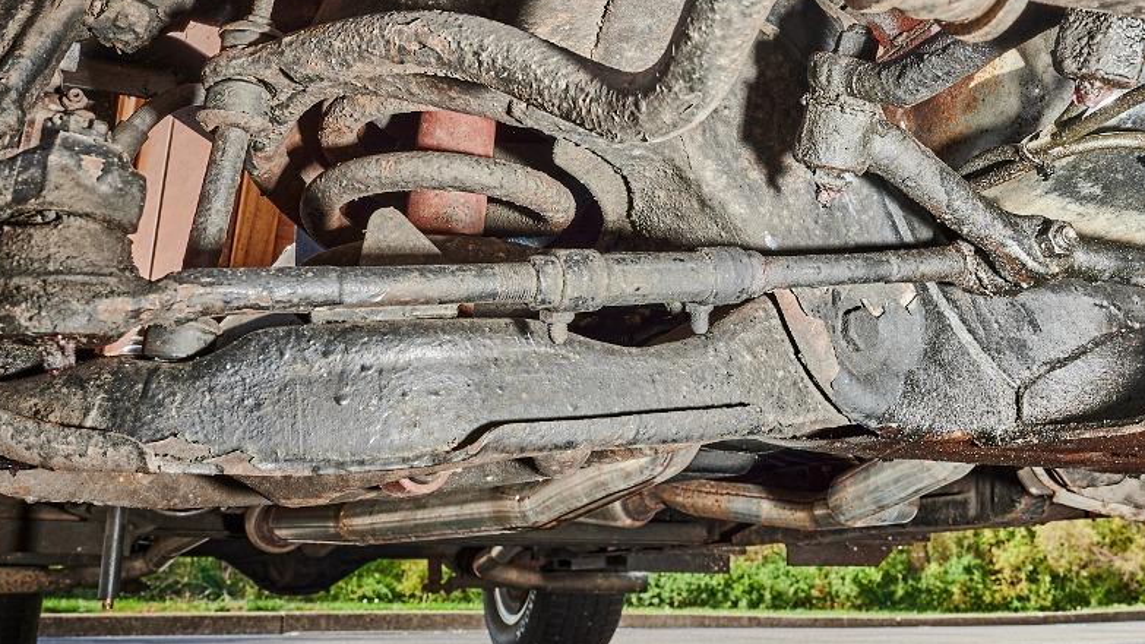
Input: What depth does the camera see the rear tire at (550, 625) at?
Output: Estimated at 2.60 m.
